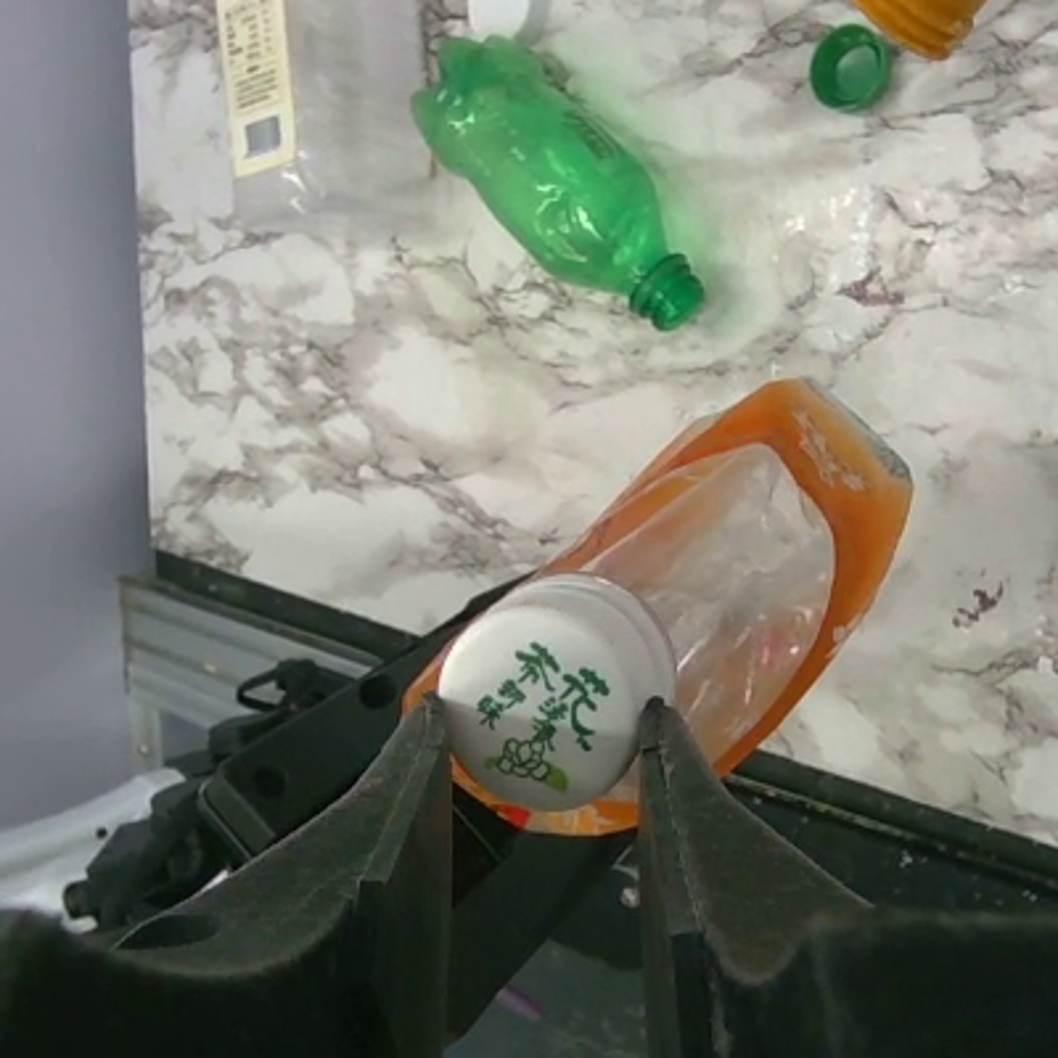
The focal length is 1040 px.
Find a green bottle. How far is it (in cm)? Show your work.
Pixel: (567, 189)
Opposite edges: (440, 59), (689, 315)
Size in pixels = sqrt((689 - 440)^2 + (315 - 59)^2) = 357 px
True size: about 15.8 cm
Depth = focal length * true size / size in pixels = 1040 * 15.8 / 357 = 46.0 cm
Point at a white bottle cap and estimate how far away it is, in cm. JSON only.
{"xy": [506, 11], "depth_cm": 47.9}
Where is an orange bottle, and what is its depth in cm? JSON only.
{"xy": [683, 546], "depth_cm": 19.0}
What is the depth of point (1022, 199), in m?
0.379
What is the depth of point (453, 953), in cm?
11.3
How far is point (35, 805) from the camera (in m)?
0.761
